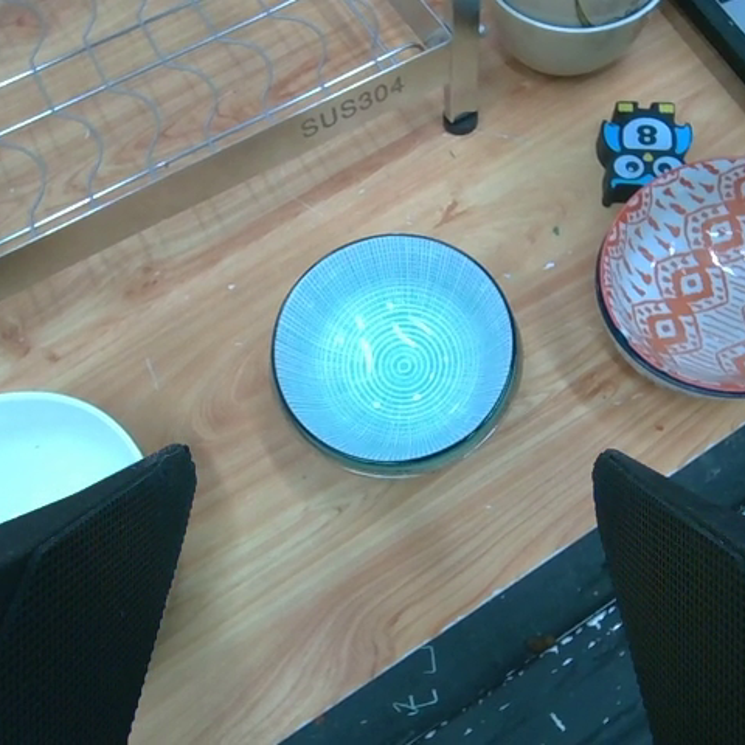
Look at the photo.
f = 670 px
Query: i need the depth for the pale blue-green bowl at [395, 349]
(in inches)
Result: 13.2 inches
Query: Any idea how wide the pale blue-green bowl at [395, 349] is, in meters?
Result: 0.113 meters
